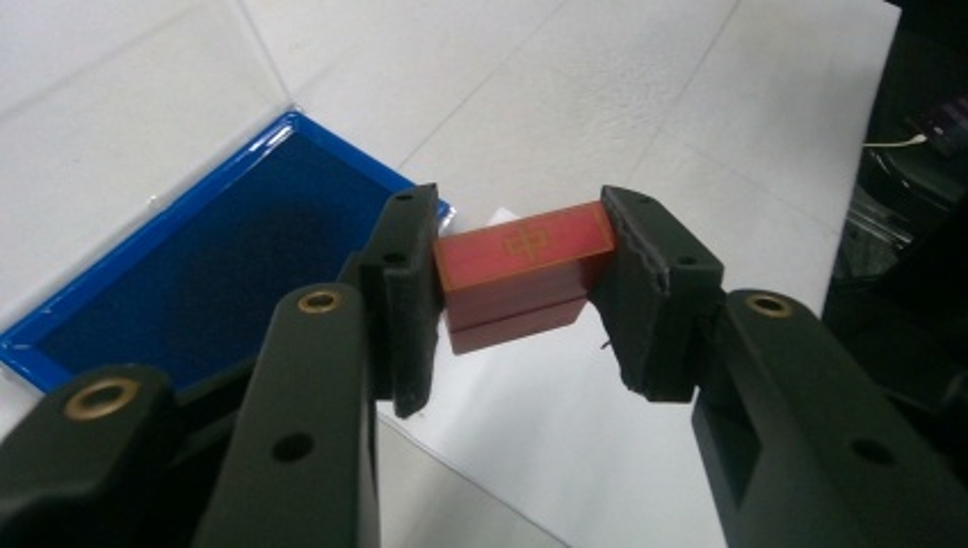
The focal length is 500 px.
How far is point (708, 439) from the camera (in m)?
0.079
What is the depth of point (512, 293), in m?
0.102
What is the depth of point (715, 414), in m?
0.079
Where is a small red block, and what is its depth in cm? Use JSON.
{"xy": [521, 275], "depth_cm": 9.7}
